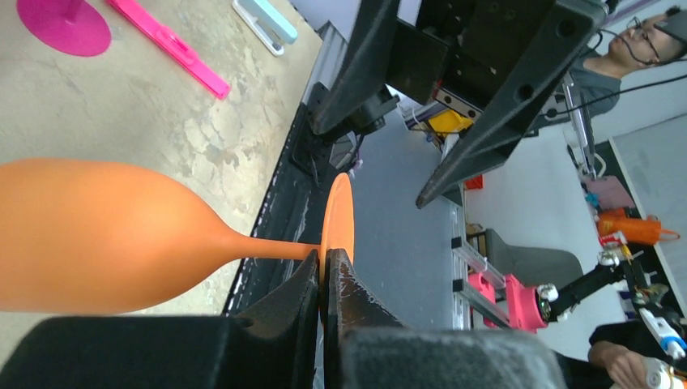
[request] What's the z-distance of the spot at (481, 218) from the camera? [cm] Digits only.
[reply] 298.4
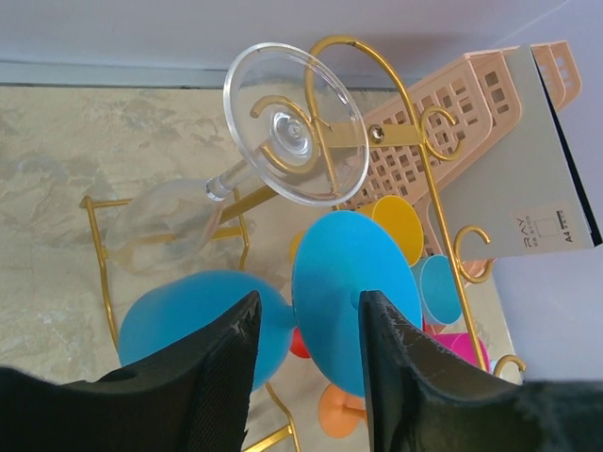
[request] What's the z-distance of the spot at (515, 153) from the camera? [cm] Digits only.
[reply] 46.2
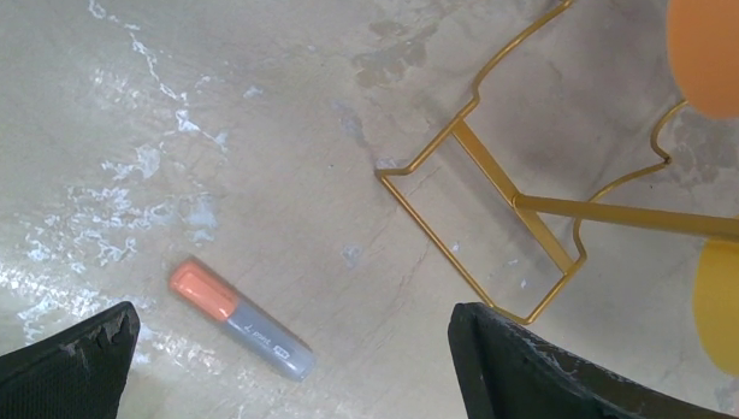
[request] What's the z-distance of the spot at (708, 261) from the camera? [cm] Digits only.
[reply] 24.4
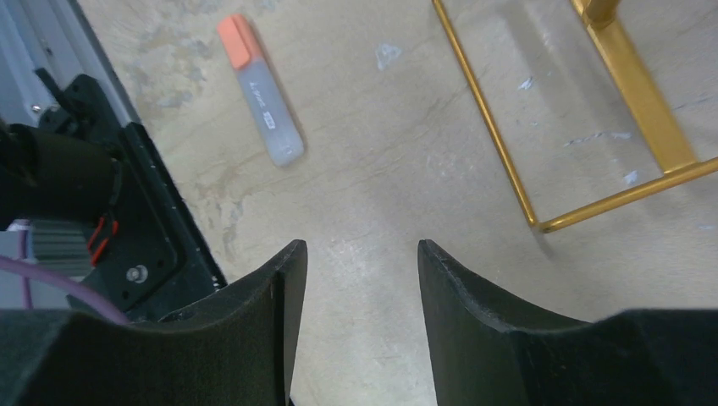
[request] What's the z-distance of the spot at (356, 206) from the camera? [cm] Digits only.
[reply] 22.7
